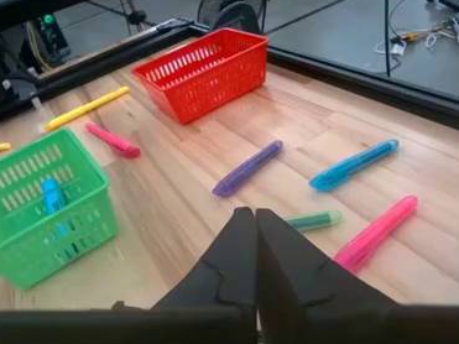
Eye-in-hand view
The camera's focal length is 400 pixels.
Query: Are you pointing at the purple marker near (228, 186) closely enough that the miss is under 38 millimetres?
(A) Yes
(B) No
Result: (B) No
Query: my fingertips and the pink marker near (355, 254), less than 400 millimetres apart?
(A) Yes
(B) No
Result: (A) Yes
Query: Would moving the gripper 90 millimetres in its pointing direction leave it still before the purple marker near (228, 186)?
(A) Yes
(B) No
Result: (A) Yes
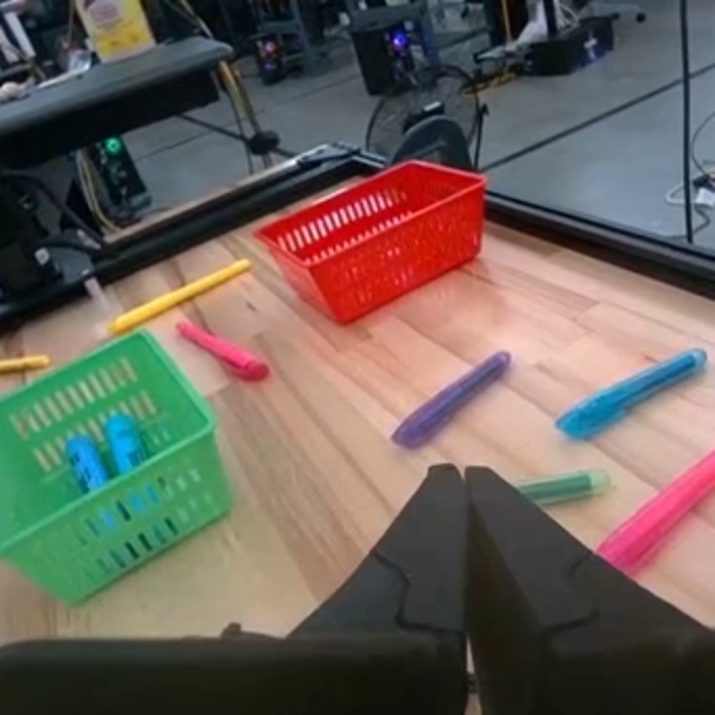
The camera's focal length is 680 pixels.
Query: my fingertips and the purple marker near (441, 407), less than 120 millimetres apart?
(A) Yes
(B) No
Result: (B) No
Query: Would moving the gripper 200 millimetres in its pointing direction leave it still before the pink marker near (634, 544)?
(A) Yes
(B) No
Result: (B) No
